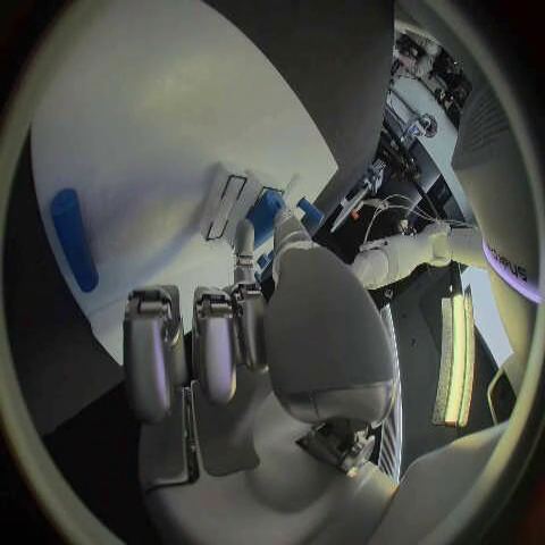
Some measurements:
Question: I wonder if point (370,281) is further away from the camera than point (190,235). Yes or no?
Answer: Yes

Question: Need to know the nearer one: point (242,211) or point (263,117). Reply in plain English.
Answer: Point (263,117) sits closer.

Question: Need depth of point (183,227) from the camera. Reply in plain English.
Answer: Estimated at 11.3 cm.

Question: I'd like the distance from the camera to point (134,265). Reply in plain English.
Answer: 9.3 cm, roughly.

